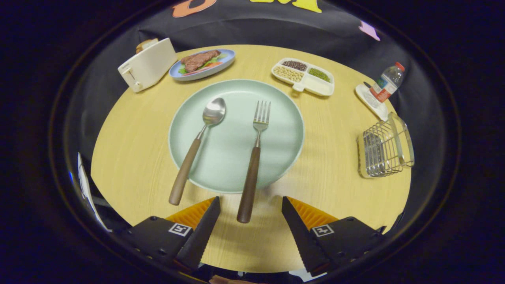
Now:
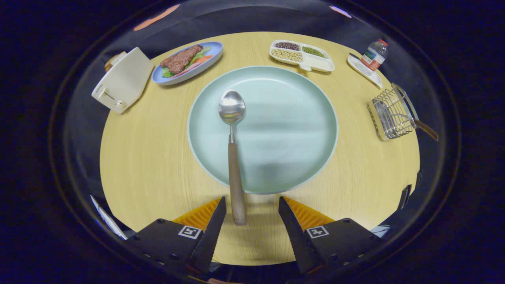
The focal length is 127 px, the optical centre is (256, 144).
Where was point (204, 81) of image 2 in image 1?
[207, 84]
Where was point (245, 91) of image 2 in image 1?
[232, 101]
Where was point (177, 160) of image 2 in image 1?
[159, 143]
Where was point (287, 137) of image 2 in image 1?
[247, 148]
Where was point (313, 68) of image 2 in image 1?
[307, 90]
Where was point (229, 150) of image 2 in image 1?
[192, 145]
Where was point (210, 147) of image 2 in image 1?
[184, 139]
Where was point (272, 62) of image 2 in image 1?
[271, 79]
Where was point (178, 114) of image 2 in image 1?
[175, 107]
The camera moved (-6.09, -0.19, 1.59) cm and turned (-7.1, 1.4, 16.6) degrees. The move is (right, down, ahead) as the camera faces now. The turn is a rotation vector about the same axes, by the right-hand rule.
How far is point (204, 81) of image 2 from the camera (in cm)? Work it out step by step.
Match in image 1: (207, 84)
Lens distortion: too large to triangulate
Estimated depth ≈ 21.4 cm
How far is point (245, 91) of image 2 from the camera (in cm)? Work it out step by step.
Match in image 1: (232, 101)
Lens distortion: too large to triangulate
Estimated depth ≈ 19.3 cm
